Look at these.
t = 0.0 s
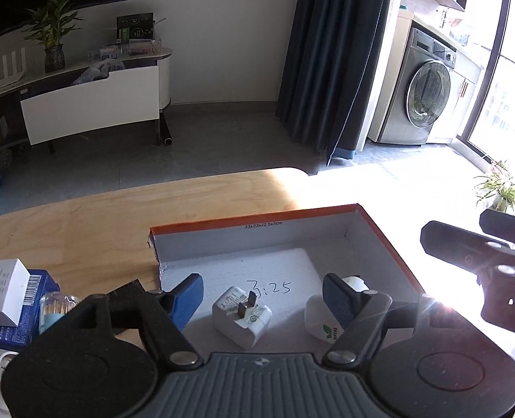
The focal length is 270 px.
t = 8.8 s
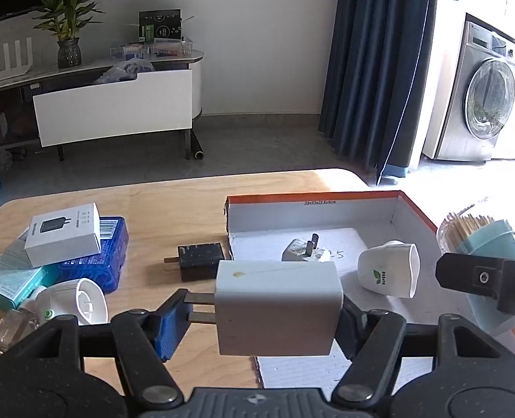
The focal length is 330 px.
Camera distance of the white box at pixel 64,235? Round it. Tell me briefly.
Somewhere near 26 centimetres.
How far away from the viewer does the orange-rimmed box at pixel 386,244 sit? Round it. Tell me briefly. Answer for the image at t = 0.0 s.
Close to 24 centimetres.
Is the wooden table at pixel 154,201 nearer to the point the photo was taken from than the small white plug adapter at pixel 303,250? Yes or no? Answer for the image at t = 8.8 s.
No.
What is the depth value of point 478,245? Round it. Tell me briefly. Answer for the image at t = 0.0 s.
Its depth is about 8 centimetres.
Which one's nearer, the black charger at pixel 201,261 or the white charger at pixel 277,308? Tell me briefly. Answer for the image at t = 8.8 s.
The white charger is closer.
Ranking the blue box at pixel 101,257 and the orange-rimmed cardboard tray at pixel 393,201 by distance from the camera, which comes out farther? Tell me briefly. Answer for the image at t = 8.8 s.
That's the orange-rimmed cardboard tray.
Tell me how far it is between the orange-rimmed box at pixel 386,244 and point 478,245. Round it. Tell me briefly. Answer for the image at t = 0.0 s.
Straight line: 16 centimetres.
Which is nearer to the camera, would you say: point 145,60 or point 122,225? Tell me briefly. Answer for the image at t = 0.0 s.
Point 122,225 is closer.
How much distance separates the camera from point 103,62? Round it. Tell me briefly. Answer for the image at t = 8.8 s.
About 110 centimetres from the camera.
